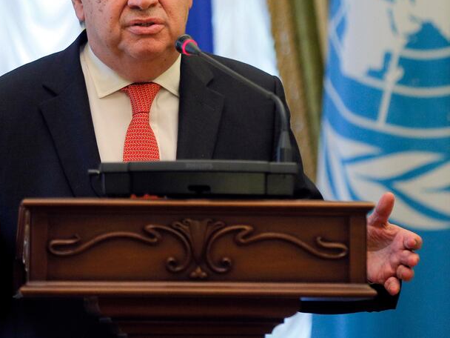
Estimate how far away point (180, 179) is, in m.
3.391
